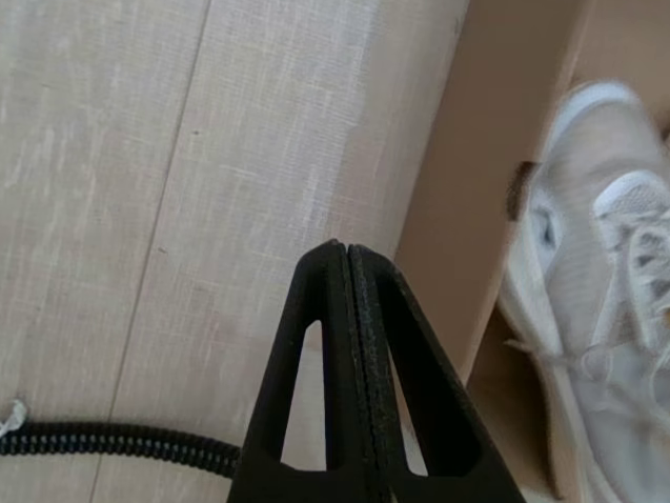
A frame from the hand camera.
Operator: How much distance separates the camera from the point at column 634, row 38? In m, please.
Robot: 0.436 m
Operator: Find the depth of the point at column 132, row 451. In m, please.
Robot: 0.418 m
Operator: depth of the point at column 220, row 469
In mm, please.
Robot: 416 mm
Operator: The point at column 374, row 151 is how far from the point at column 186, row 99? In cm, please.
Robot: 11.6 cm
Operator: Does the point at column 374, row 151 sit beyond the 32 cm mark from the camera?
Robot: yep
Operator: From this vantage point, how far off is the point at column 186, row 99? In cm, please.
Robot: 38.6 cm
